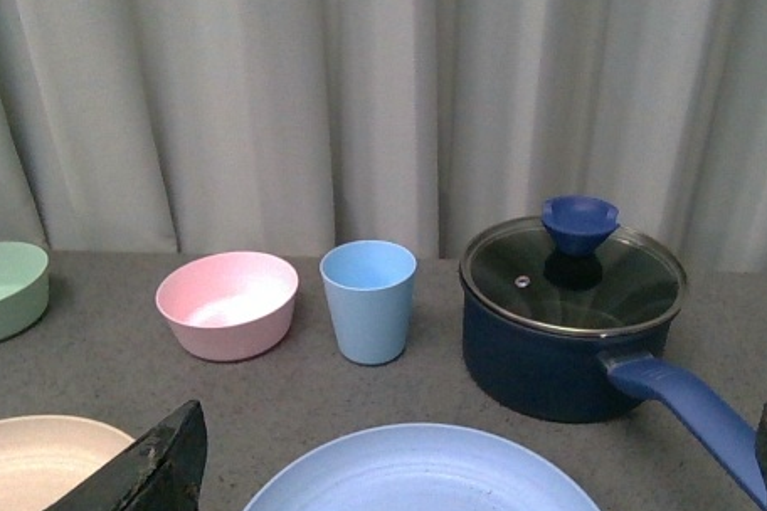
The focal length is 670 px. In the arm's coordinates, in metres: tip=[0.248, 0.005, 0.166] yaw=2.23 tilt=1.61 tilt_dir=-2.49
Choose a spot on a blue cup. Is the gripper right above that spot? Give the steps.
Blue cup: at (365, 315)
Where the gripper would land: below the picture
Offset right in the picture ~ -0.050 m
Offset up in the picture ~ 0.370 m
Picture right, in the arm's axes = (cos(yaw), sin(yaw)) = (cos(2.23), sin(2.23)) = (-0.612, 0.790)
Picture up, in the arm's axes = (-sin(yaw), cos(yaw)) = (-0.790, -0.612)
Move = offset right * picture right + offset up * picture up = -0.050 * (-0.612, 0.790) + 0.370 * (-0.790, -0.612) = (-0.262, -0.266) m
Goal = tip + move = (0.248, 0.005) + (-0.262, -0.266) = (-0.014, -0.261) m
Length of the move = sqrt((-0.262)**2 + (-0.266)**2) = 0.373 m
Lined up (within 0.02 m)? 0.373 >= 0.02, so no
